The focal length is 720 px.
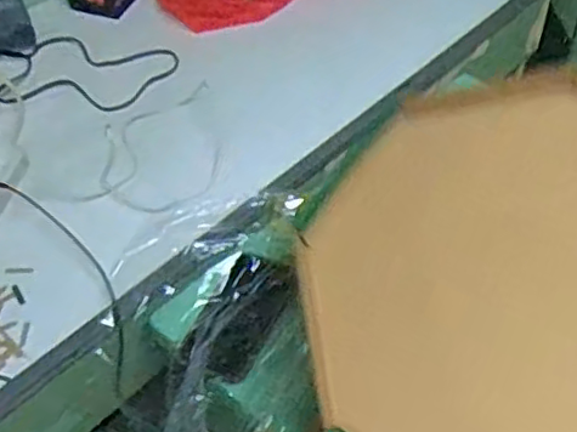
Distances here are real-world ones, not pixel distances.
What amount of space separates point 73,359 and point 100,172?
26.4cm

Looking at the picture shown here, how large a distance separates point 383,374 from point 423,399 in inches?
1.59

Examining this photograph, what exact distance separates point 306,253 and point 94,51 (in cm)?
68.0

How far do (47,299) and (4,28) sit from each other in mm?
482

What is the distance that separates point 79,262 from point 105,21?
0.471 meters

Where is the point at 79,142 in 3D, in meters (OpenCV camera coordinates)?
(-0.270, -0.095, 1.000)

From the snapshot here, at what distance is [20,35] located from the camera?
1.134m

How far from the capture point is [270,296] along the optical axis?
80.2 cm

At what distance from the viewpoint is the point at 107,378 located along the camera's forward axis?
0.862m

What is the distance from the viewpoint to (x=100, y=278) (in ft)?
2.702

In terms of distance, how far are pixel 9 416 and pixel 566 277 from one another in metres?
0.587

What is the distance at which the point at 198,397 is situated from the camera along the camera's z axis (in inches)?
28.90

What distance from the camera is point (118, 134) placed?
1.018 meters

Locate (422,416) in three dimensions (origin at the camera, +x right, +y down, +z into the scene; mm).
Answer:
(112, 168, 583)

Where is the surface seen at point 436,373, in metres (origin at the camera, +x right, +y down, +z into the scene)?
(0.127, 0.134, 0.595)

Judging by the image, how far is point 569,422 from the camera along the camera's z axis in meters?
0.568

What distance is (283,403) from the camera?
72.2cm

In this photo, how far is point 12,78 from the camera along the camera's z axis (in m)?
1.081
